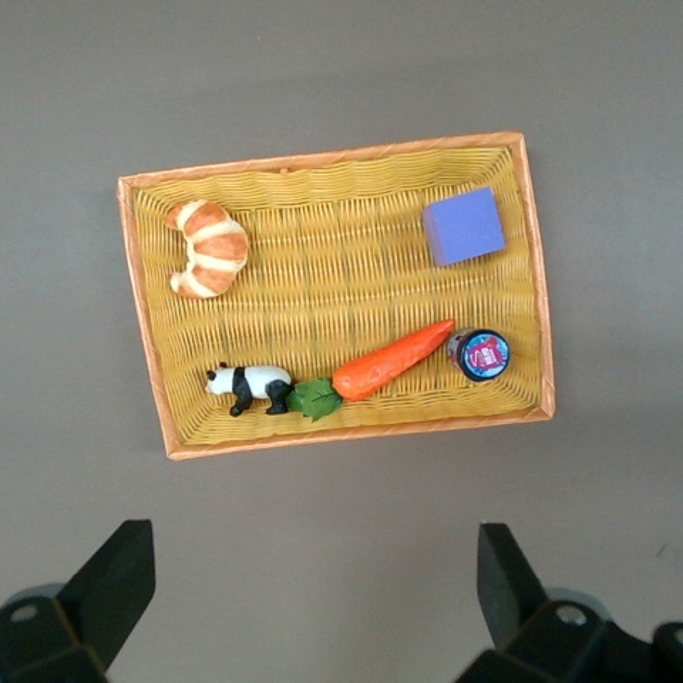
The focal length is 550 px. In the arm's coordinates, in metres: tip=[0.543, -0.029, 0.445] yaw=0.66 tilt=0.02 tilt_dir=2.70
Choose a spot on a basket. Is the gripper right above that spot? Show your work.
Basket: at (340, 278)
Where the gripper would land: (344, 379)
Offset right in the picture ≈ -0.002 m
Offset up in the picture ≈ 0.107 m
Picture right, in the arm's axes = (cos(yaw), sin(yaw)) = (cos(0.66), sin(0.66)) = (0.790, 0.613)
Picture up, in the arm's axes = (-sin(yaw), cos(yaw)) = (-0.613, 0.790)
Move = offset right · picture right + offset up · picture up = -0.002 · (0.790, 0.613) + 0.107 · (-0.613, 0.790) = (-0.067, 0.083) m
Target = tip + move = (0.543, -0.029) + (-0.067, 0.083) = (0.476, 0.054) m
Length of the move = √((-0.067)² + 0.083²) = 0.107 m
Lined up (within 0.02 m)? 0.107 ≥ 0.02, so no
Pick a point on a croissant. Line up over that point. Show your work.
Croissant: at (218, 241)
Where the gripper would land: (344, 379)
Offset right in the picture ≈ -0.121 m
Offset up in the picture ≈ 0.143 m
Picture right, in the arm's axes = (cos(yaw), sin(yaw)) = (cos(0.66), sin(0.66)) = (0.790, 0.613)
Picture up, in the arm's axes = (-sin(yaw), cos(yaw)) = (-0.613, 0.790)
Move = offset right · picture right + offset up · picture up = -0.121 · (0.790, 0.613) + 0.143 · (-0.613, 0.790) = (-0.183, 0.039) m
Target = tip + move = (0.543, -0.029) + (-0.183, 0.039) = (0.360, 0.010) m
Length of the move = √((-0.183)² + 0.039²) = 0.187 m
Lined up to begin with (within 0.02 m)? 0.187 ≥ 0.02, so no
